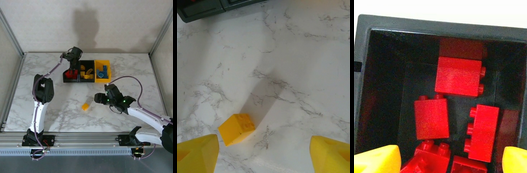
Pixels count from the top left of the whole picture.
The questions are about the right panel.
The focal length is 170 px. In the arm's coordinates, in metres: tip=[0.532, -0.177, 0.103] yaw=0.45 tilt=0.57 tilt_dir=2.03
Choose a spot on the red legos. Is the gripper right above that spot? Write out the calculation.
Red legos: at (459, 77)
Where the gripper would land: (452, 134)
Offset right in the image ≈ 0.006 m
Offset up in the image ≈ 0.055 m
Image right, in the arm's axes = (cos(yaw), sin(yaw)) = (cos(0.45), sin(0.45)) = (0.900, 0.435)
Image up, in the arm's axes = (-sin(yaw), cos(yaw)) = (-0.435, 0.900)
Move = offset right × image right + offset up × image up = 0.006 × (0.900, 0.435) + 0.055 × (-0.435, 0.900) = (-0.019, 0.052) m
New position = tip + move = (0.532, -0.177) + (-0.019, 0.052) = (0.513, -0.125) m
Length of the move = √((-0.019)² + 0.052²) = 0.055 m
Lined up (within 0.02 m)? 0.055 ≥ 0.02, so no
